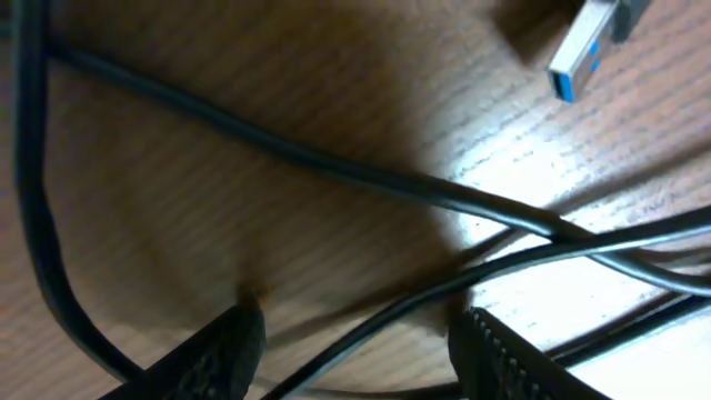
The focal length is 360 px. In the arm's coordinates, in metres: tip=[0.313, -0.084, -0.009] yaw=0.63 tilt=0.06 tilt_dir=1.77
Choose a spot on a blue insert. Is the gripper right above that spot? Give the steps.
Blue insert: at (567, 87)
Where the gripper would land: (354, 328)
Error right in the image ≈ 0.035 m
Error up in the image ≈ 0.062 m
Image right, in the arm's axes = (cos(yaw), sin(yaw)) = (cos(0.63), sin(0.63)) = (0.808, 0.589)
Image up, in the arm's axes = (-sin(yaw), cos(yaw)) = (-0.589, 0.808)
Move = error right × image right + error up × image up = 0.035 × (0.808, 0.589) + 0.062 × (-0.589, 0.808) = (-0.008, 0.071) m
Target = tip + move = (0.313, -0.084) + (-0.008, 0.071) = (0.305, -0.013) m
Length of the move = √((-0.008)² + 0.071²) = 0.071 m
Lined up (within 0.02 m)? 0.071 ≥ 0.02, so no
